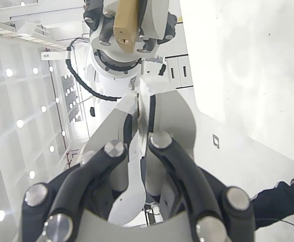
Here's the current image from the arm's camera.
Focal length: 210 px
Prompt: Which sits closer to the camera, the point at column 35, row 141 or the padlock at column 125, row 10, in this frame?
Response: padlock at column 125, row 10

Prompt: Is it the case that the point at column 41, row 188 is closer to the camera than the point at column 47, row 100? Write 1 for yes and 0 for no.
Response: 1

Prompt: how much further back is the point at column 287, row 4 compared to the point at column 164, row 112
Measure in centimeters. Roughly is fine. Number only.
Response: 14

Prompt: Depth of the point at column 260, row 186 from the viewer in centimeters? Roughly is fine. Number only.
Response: 163

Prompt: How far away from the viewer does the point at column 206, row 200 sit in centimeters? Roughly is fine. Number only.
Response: 8

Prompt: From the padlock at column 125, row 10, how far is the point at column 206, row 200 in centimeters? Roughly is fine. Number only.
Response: 16

